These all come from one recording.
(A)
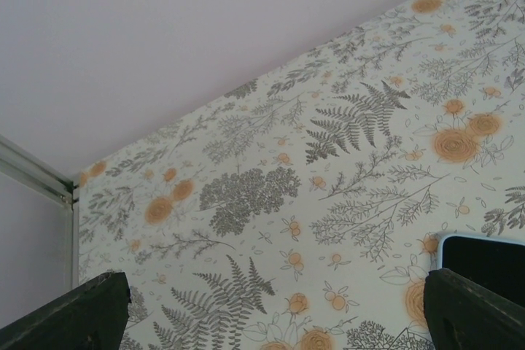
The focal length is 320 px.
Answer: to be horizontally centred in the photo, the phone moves left.
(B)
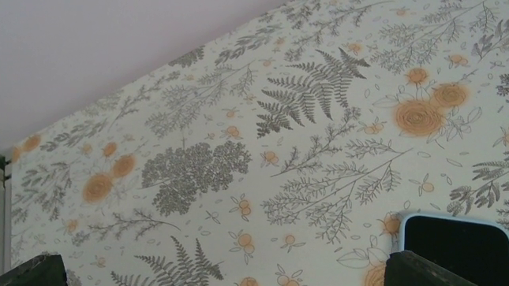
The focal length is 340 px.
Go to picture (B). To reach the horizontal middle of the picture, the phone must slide left.
